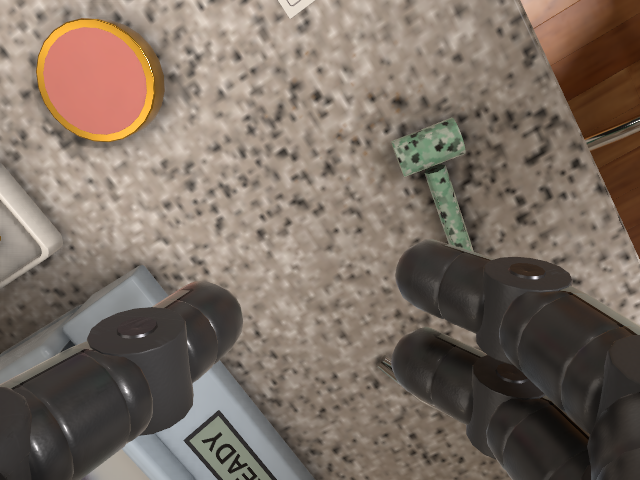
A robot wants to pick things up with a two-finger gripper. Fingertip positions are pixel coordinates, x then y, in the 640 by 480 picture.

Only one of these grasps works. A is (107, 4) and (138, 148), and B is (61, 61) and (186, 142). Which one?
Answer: A

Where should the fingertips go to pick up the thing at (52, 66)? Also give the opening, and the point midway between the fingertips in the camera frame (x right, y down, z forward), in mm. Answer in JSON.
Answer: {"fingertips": [[83, 3], [126, 151]], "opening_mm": 90, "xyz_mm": [-134, -100, 333]}

